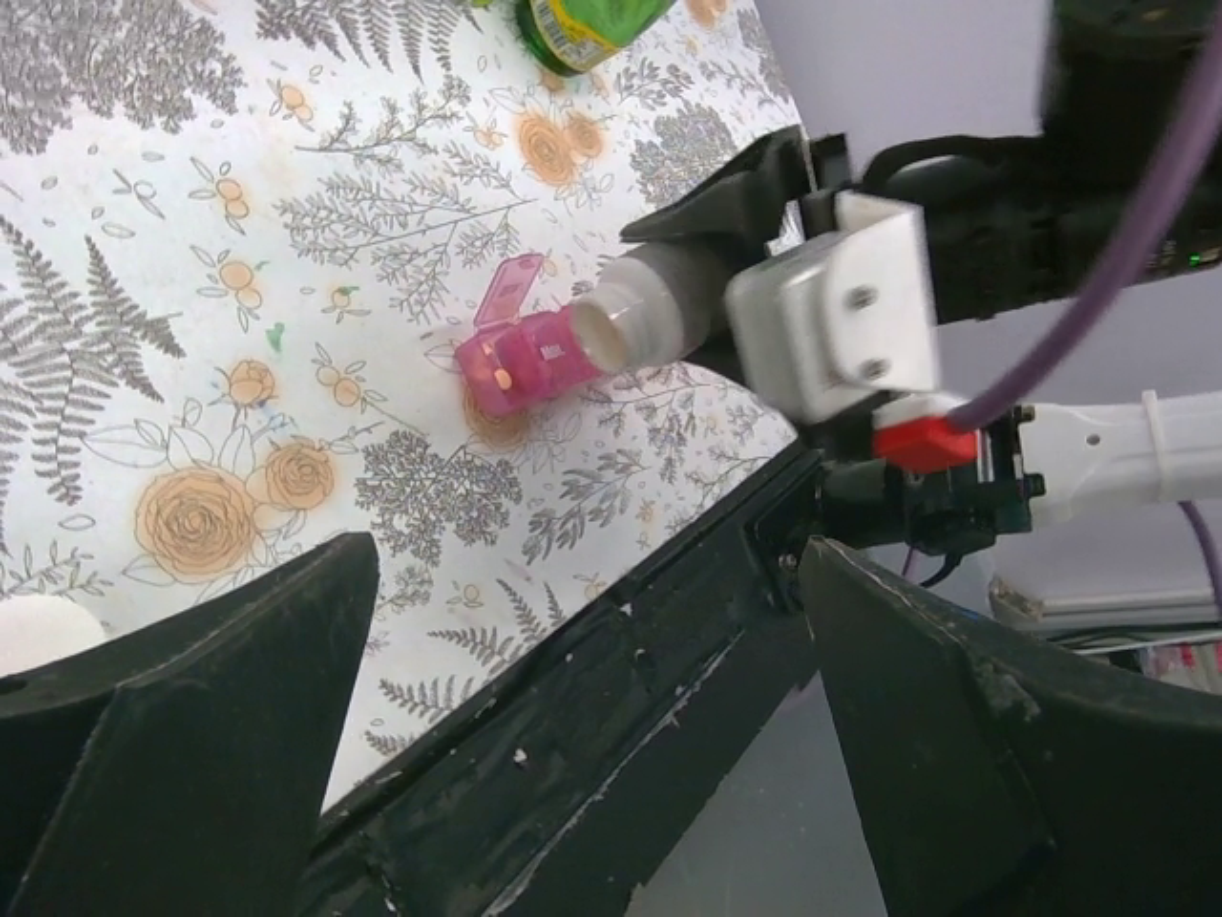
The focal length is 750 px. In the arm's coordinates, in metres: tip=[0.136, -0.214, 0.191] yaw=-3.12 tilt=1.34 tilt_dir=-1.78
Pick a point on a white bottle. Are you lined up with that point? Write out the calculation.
White bottle: pixel (655, 304)
Spot straight below the gripper: (245, 638)
Offset right in the image: about 0.094 m
Offset up in the image: about 0.130 m
Image right, in the arm's axes = (cos(yaw), sin(yaw)) = (cos(-3.12), sin(-3.12)) = (-1.000, -0.022)
Image up, in the arm's axes = (-sin(yaw), cos(yaw)) = (0.022, -1.000)
Move = offset right * image right + offset up * image up = 0.094 * (-1.000, -0.022) + 0.130 * (0.022, -1.000) = (-0.091, -0.132) m
New position = tip + move = (0.136, -0.214) + (-0.091, -0.132) = (0.045, -0.346) m
Distance to move = sqrt((-0.091)^2 + (-0.132)^2) = 0.160 m
Lined up (within 0.02 m)? 0.160 >= 0.02, so no
